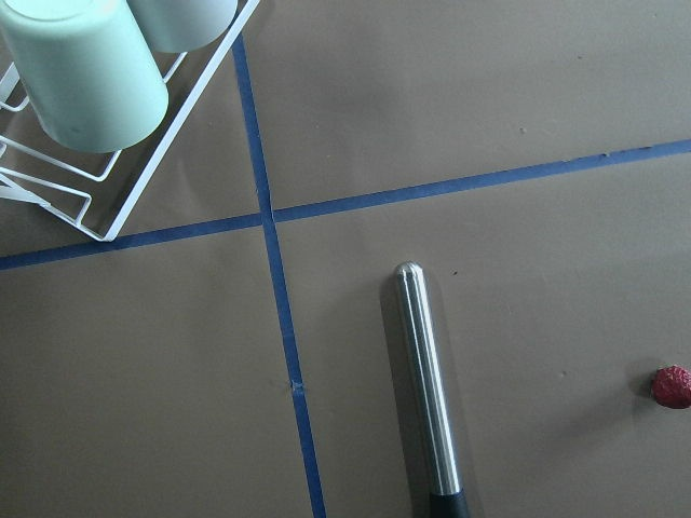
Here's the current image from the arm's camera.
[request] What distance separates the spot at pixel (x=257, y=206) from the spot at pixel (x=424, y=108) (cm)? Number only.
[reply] 14.9
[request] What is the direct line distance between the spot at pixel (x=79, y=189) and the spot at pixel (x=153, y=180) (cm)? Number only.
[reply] 5.7
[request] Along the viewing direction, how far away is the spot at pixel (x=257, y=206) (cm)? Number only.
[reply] 38.6
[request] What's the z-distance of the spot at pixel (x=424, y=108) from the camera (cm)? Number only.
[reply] 38.6
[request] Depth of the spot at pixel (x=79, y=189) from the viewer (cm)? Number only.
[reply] 38.3
